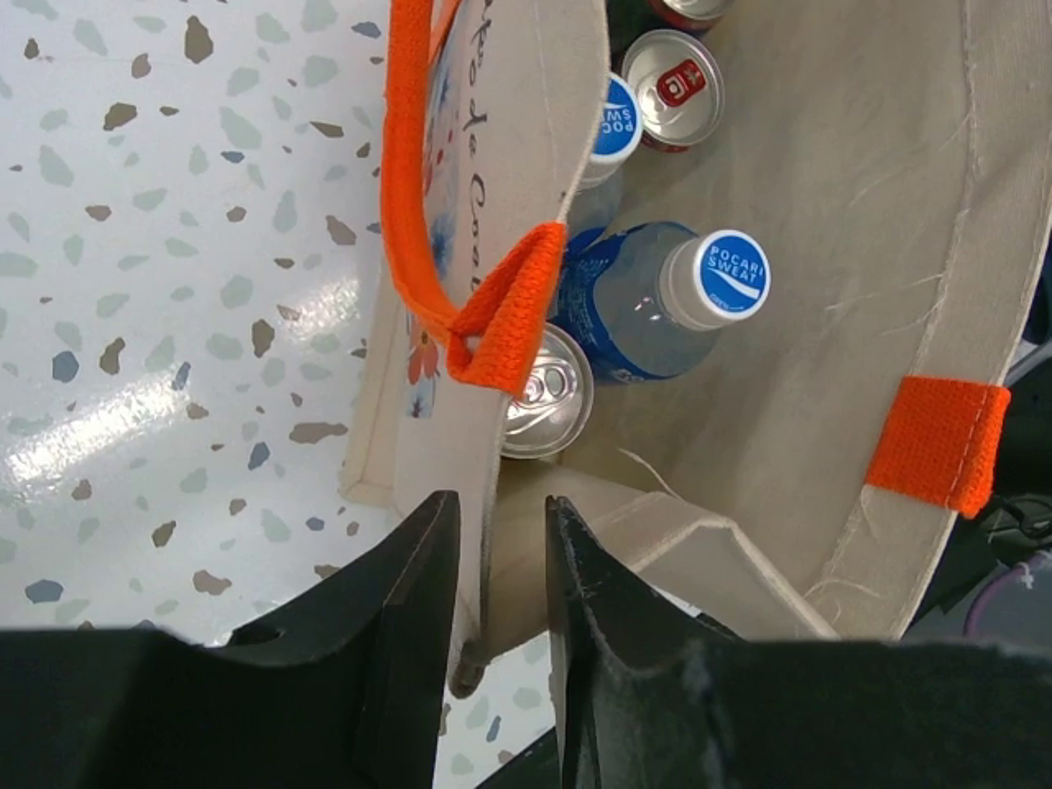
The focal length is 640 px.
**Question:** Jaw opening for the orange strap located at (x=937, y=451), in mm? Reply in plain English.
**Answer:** About 33 mm, judging by the image.

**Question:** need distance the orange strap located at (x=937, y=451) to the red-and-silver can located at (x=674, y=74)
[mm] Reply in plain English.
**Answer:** approx 193 mm

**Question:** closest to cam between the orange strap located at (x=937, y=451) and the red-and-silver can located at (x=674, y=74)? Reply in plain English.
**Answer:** That's the orange strap.

